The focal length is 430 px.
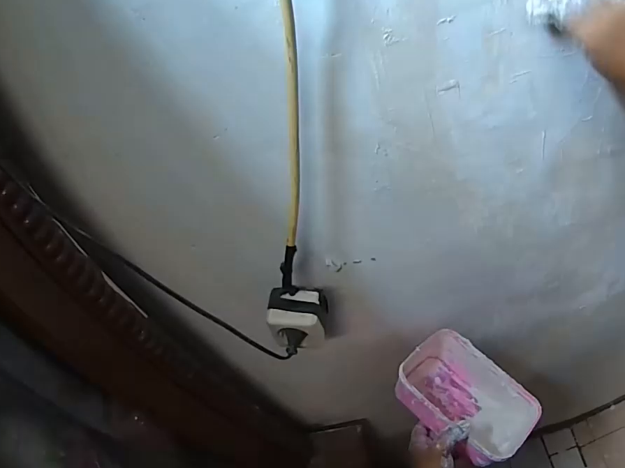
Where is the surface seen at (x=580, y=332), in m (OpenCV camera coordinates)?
(0.537, 0.209, 0.738)

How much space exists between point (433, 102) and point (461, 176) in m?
0.10

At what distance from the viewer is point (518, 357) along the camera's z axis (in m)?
0.76

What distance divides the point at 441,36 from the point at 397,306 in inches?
15.22

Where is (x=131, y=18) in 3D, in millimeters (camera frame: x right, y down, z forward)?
(-171, -181, 321)

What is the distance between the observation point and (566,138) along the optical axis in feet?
1.35

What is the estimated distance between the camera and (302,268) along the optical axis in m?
0.53

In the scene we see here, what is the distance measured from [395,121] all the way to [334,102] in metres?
0.06

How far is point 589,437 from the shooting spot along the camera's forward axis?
3.724 feet

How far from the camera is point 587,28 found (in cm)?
24.2

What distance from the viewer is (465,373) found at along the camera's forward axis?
0.58m

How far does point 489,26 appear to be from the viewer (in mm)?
331

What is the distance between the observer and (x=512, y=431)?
1.646ft

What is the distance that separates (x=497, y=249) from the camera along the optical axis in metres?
0.53

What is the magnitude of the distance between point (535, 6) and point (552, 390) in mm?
968

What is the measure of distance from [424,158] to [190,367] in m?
0.40

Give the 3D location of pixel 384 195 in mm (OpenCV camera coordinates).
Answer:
(78, -42, 461)
